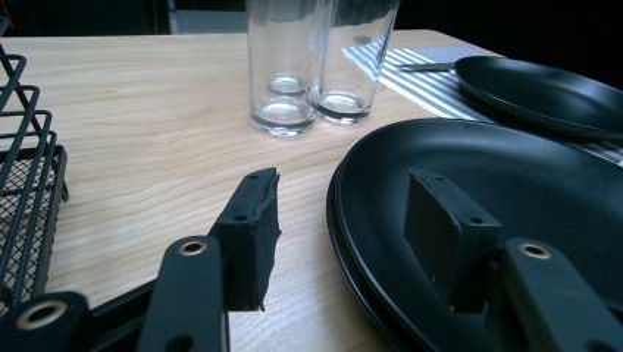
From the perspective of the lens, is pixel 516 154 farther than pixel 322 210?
Yes

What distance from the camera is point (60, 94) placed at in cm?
27.9

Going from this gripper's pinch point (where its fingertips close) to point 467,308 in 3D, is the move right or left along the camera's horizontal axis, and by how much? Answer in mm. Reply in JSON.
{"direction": "right", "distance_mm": 28}

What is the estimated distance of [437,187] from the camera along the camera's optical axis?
90mm

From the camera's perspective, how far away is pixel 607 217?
197 mm

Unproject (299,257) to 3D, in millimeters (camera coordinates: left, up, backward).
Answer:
(7, -44, -173)

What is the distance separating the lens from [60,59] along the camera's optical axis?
1.110 ft

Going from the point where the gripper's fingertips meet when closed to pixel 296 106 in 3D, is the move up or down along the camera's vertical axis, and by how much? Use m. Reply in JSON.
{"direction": "up", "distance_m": 0.064}

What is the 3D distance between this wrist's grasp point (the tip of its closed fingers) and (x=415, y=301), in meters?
0.051

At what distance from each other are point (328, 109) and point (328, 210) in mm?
150

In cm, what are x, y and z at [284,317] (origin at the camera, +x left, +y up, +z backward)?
(1.3, -6.4, -14.5)

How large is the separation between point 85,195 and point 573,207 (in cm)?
30.4

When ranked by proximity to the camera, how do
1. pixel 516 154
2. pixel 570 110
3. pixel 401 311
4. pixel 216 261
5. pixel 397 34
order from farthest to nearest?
pixel 397 34
pixel 570 110
pixel 516 154
pixel 401 311
pixel 216 261

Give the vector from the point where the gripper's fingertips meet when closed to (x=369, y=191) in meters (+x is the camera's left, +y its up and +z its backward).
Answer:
(-0.023, -0.001, -0.069)

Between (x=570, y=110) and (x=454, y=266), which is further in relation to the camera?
(x=570, y=110)

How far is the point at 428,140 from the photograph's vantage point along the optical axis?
0.766 feet

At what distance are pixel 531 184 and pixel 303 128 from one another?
0.568ft

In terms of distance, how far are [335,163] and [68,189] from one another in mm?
176

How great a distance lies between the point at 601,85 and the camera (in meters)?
0.403

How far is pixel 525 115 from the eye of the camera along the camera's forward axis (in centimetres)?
30.6

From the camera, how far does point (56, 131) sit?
0.236m

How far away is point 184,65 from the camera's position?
0.365 meters

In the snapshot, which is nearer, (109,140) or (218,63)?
(109,140)

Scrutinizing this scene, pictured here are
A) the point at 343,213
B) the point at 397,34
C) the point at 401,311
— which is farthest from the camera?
the point at 397,34

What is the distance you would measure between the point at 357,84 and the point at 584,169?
175 millimetres

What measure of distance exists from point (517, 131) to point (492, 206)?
0.079m

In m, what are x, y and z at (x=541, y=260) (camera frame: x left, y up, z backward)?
(-0.046, -0.017, -0.064)
